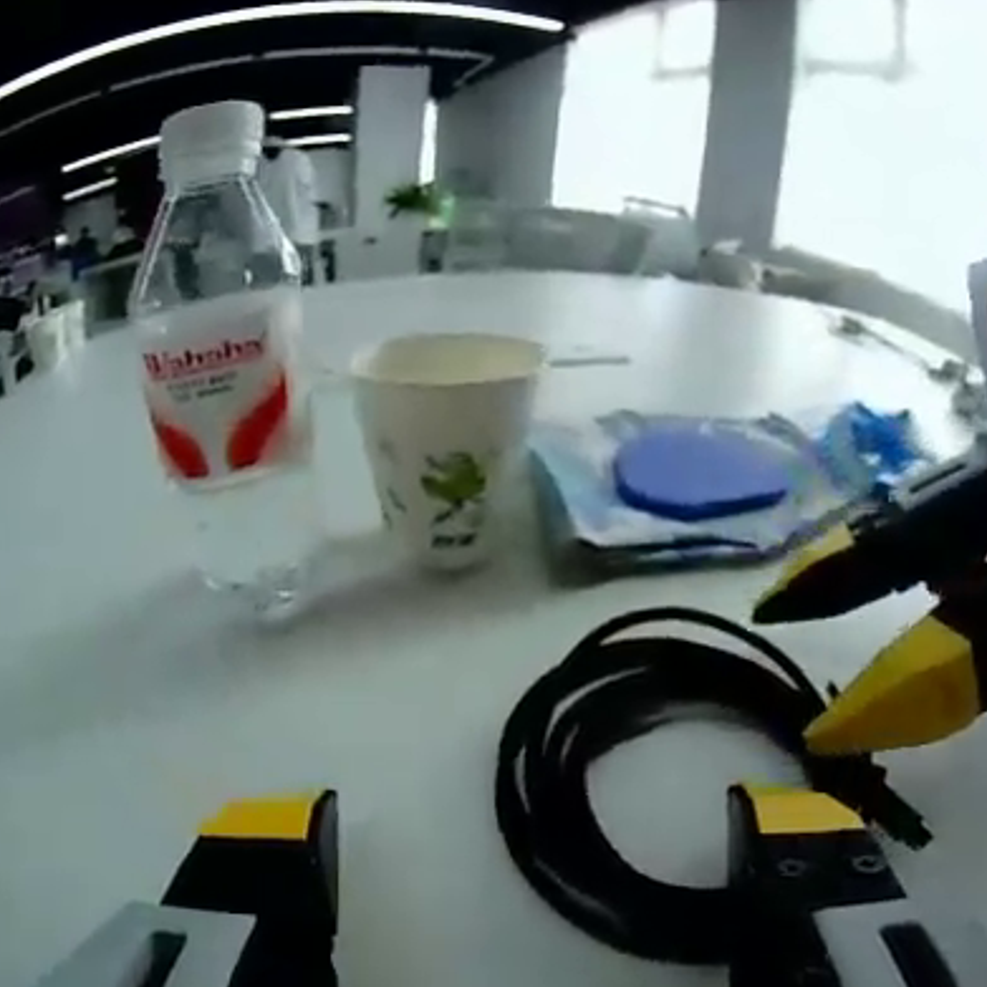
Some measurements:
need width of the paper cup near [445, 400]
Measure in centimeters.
5.6 cm
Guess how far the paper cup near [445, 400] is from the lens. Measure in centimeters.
16.0 cm
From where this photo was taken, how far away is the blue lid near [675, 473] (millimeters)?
264 mm
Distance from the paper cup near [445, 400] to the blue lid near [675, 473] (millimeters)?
147 mm
